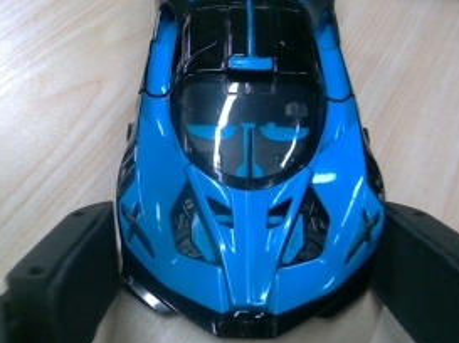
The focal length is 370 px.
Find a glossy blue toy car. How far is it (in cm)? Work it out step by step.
Location: (251, 189)
Edges: (120, 168), (377, 168)
Size in the image = 377 − 120 = 257 px
Actual size ≈ 6.2 cm
Depth = focal length × actual size ÷ size in the image = 370 × 6.2 ÷ 257 = 8.9 cm
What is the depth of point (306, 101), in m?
0.09
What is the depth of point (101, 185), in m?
0.12
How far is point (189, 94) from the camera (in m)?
0.09
